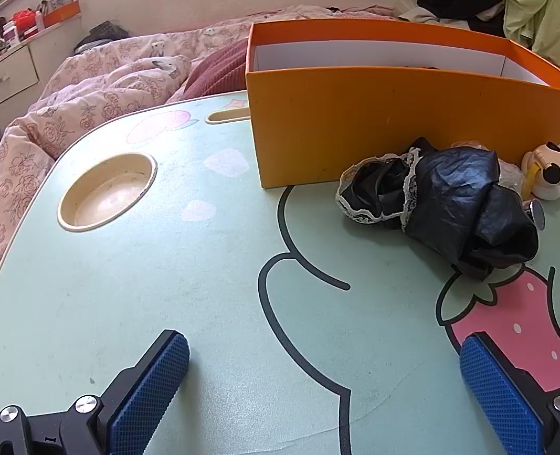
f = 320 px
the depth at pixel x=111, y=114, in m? Relative to the camera, pixel x=111, y=114 sits at a depth of 0.473 metres.
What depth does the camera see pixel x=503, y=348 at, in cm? Pixel x=503, y=348 is at a depth of 9.9 centimetres.
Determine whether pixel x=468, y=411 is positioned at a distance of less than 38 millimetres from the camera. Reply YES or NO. NO
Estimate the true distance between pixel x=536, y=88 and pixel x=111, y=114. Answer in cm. The distance separating pixel x=536, y=88 and pixel x=111, y=114 is roughly 56.3 centimetres.
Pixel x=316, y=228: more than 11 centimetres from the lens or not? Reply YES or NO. YES
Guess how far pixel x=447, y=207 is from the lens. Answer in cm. Seen from the camera, pixel x=447, y=207 lies at a depth of 10.5 centimetres.
